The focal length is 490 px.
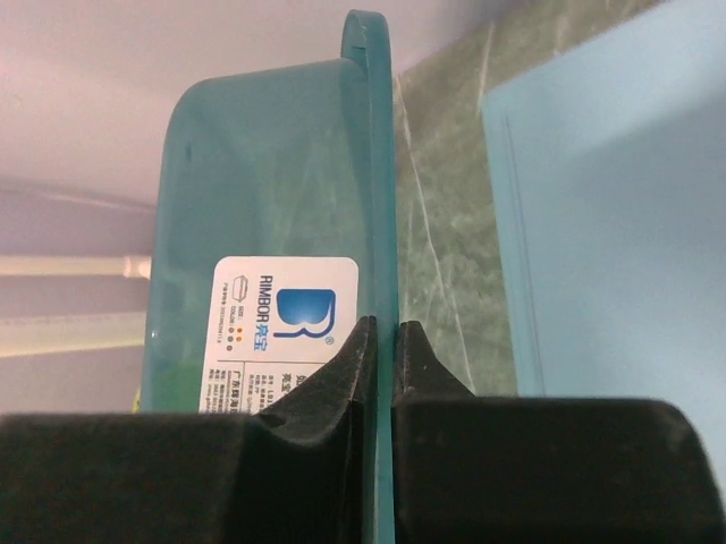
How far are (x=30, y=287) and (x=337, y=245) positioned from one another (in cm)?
69.4

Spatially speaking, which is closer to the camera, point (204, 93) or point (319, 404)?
point (319, 404)

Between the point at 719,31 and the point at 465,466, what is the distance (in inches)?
7.36

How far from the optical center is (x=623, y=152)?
173 millimetres

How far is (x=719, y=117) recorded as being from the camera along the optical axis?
0.149 meters

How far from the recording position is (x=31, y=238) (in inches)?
27.22

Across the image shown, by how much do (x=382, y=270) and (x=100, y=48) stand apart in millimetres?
334

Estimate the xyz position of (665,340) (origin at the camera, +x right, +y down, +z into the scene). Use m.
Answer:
(0.105, 0.024, 0.160)

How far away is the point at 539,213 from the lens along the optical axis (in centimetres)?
20.0

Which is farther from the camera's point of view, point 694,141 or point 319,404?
point 694,141

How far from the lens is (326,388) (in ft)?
0.300

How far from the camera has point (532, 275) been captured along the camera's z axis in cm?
20.2

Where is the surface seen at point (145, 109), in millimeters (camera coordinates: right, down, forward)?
(-191, -145, 456)

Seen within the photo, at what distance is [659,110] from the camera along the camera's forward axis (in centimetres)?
16.4

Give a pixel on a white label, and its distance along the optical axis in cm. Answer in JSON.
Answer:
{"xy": [280, 312], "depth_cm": 16.0}

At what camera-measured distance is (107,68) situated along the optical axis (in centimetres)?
38.8

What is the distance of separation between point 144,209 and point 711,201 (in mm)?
770

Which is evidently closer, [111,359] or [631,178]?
[631,178]
